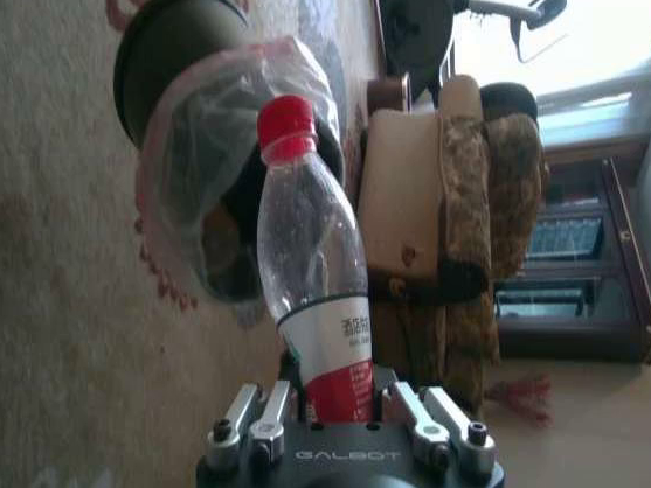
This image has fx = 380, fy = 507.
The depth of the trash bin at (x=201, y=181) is 39.7 centimetres.
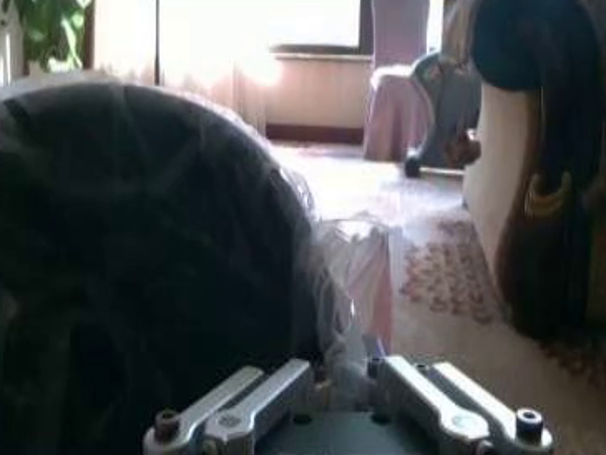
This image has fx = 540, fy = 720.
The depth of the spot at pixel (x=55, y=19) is 330.6 centimetres.
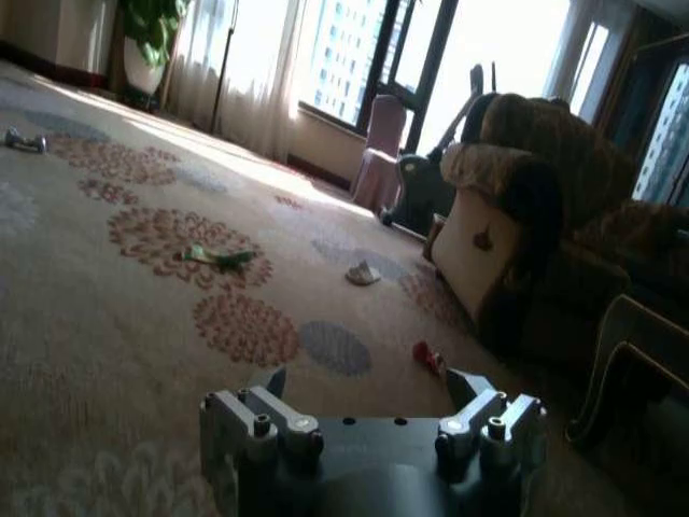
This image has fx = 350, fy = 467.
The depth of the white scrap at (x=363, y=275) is 162.0 centimetres.
